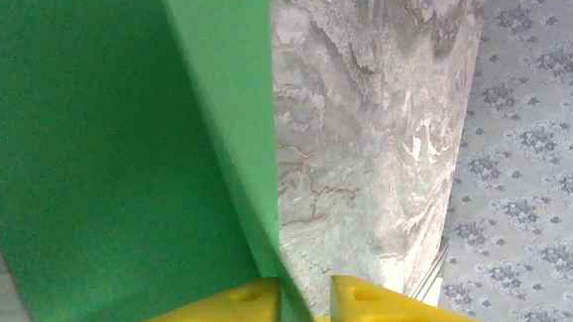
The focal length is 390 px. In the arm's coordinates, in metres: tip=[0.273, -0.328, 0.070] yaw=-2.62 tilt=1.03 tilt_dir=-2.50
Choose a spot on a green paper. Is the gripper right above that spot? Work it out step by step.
Green paper: at (105, 190)
Spot straight below the gripper: (165, 239)
Gap right in the picture ~ -0.016 m
Gap up in the picture ~ 0.023 m
Picture right, in the arm's axes = (cos(yaw), sin(yaw)) = (cos(-2.62), sin(-2.62)) = (-0.867, -0.498)
Picture up, in the arm's axes = (-sin(yaw), cos(yaw)) = (0.498, -0.867)
Move = gap right * picture right + gap up * picture up = -0.016 * (-0.867, -0.498) + 0.023 * (0.498, -0.867) = (0.025, -0.012) m
New position = tip + move = (0.273, -0.328) + (0.025, -0.012) = (0.298, -0.340) m
Length of the move = sqrt(0.025**2 + (-0.012)**2) = 0.028 m
Lined up (within 0.02 m)? 0.028 >= 0.02, so no
